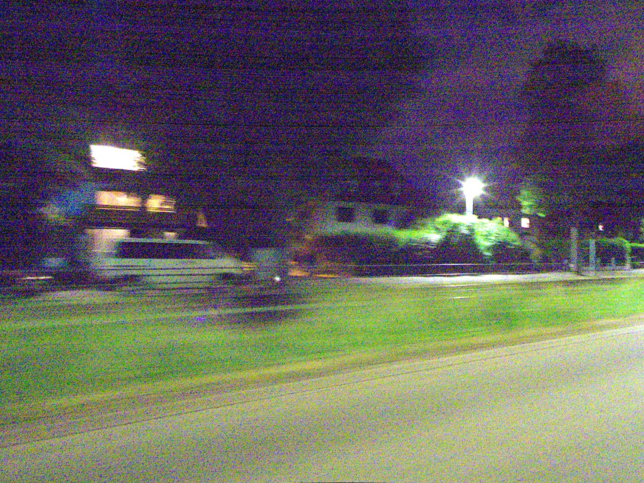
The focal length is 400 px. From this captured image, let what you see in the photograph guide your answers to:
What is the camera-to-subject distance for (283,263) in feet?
49.7

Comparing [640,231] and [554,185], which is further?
[640,231]

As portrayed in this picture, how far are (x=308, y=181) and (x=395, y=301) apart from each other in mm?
10672

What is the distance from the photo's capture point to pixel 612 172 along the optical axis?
25.5m

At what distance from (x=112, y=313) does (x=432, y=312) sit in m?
6.62

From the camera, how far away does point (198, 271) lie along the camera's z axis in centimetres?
1375

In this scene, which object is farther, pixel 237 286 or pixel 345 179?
pixel 345 179

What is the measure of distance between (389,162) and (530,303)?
3672cm

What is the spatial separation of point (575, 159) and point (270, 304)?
84.9 ft

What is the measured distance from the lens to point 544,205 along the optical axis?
22306mm

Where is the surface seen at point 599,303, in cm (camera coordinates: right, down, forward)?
(596, 128, 816)

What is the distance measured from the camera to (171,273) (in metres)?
13.3

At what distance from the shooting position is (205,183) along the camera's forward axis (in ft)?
69.2

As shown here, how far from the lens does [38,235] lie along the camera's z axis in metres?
18.1

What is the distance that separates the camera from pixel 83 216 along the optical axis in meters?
27.1

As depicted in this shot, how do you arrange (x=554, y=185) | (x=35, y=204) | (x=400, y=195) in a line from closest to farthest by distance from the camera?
(x=35, y=204)
(x=554, y=185)
(x=400, y=195)

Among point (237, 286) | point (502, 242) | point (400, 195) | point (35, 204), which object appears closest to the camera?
point (237, 286)

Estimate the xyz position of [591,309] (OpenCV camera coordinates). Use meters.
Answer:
(5.48, 1.34, 7.72)

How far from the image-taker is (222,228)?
2138 centimetres

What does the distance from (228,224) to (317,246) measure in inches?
316

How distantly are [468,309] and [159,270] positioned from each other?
10192 millimetres

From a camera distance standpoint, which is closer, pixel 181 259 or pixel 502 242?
pixel 181 259

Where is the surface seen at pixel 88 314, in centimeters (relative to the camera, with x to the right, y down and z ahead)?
(-483, 146, 853)
